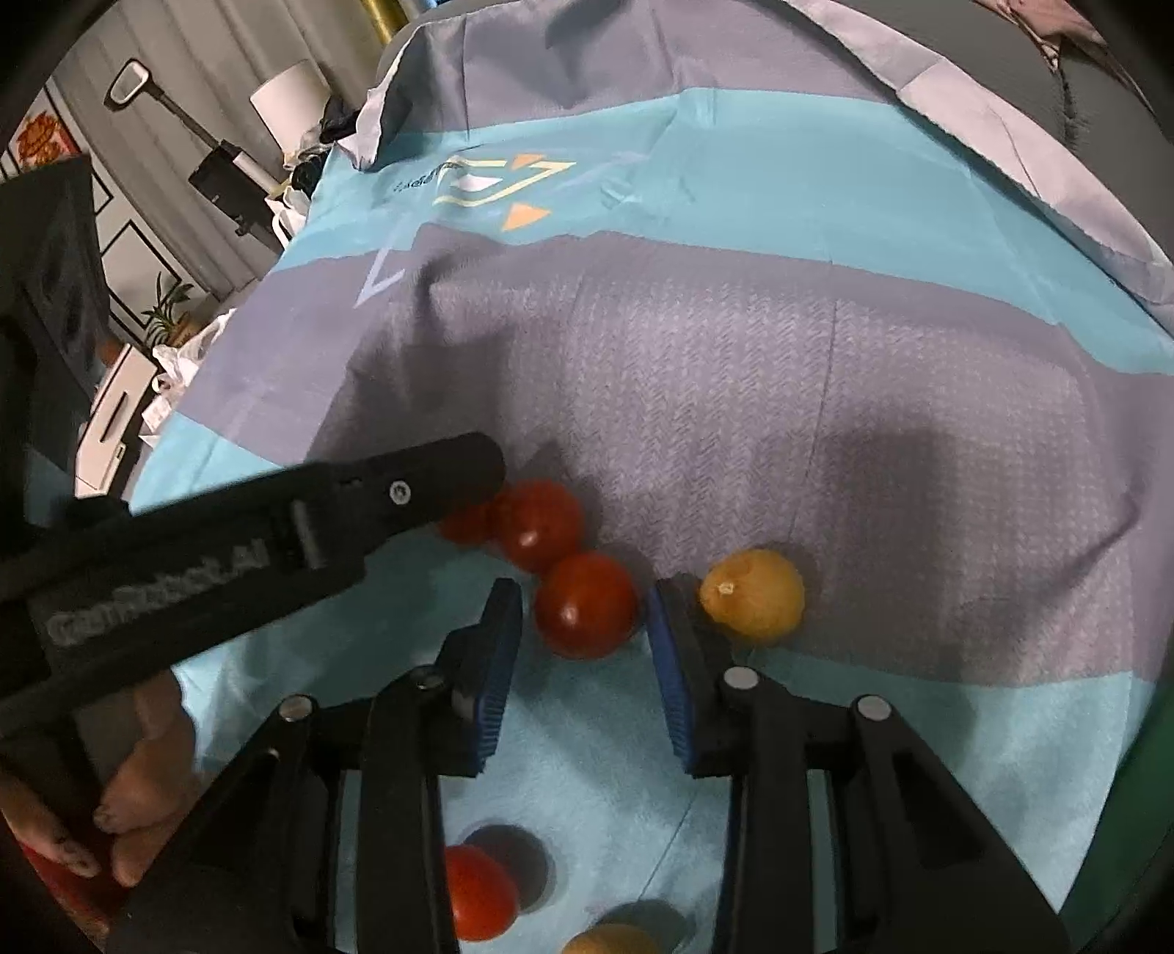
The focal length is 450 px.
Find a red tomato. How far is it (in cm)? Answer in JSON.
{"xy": [585, 604], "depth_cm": 11.1}
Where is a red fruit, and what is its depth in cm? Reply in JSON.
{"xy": [536, 518], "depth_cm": 12.7}
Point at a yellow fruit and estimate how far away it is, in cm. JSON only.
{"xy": [752, 591], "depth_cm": 10.1}
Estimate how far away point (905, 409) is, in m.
0.113
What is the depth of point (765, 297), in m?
0.132
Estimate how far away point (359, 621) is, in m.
0.140
